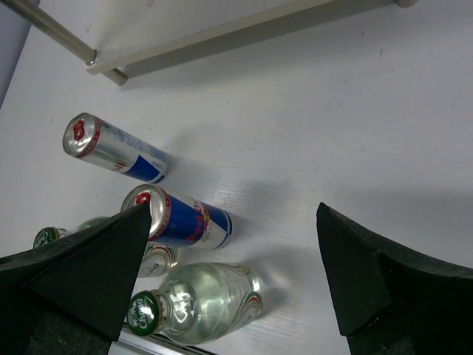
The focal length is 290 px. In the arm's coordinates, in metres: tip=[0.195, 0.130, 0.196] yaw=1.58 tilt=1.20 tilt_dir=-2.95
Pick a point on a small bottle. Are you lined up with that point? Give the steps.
Small bottle: pixel (204, 301)
Going straight down, the gripper lands at: (314, 237)
Offset right in the picture ≈ -0.058 m
Offset up in the picture ≈ -0.053 m
Picture right, in the arm's axes = (cos(yaw), sin(yaw)) = (cos(1.58), sin(1.58)) = (-0.009, 1.000)
Picture up, in the arm's axes = (-sin(yaw), cos(yaw)) = (-1.000, -0.009)
Move = offset right × picture right + offset up × picture up = -0.058 × (-0.009, 1.000) + (-0.053) × (-1.000, -0.009) = (0.054, -0.058) m
Goal = tip + move = (0.195, 0.130) + (0.054, -0.058) = (0.249, 0.072) m
Length of the move = √(0.054² + (-0.058)²) = 0.079 m
Lined up (within 0.02 m)? 0.079 ≥ 0.02, so no
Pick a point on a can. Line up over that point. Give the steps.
Can: pixel (94, 140)
Going straight down, the gripper lands at: (314, 237)
Offset right in the picture ≈ -0.203 m
Offset up in the picture ≈ 0.100 m
Picture right, in the arm's axes = (cos(yaw), sin(yaw)) = (cos(1.58), sin(1.58)) = (-0.009, 1.000)
Picture up, in the arm's axes = (-sin(yaw), cos(yaw)) = (-1.000, -0.009)
Move = offset right × picture right + offset up × picture up = -0.203 × (-0.009, 1.000) + 0.100 × (-1.000, -0.009) = (-0.098, -0.204) m
Goal = tip + move = (0.195, 0.130) + (-0.098, -0.204) = (0.097, -0.074) m
Length of the move = √((-0.098)² + (-0.204)²) = 0.226 m
Lined up to begin with (within 0.02 m)? 0.226 ≥ 0.02, so no
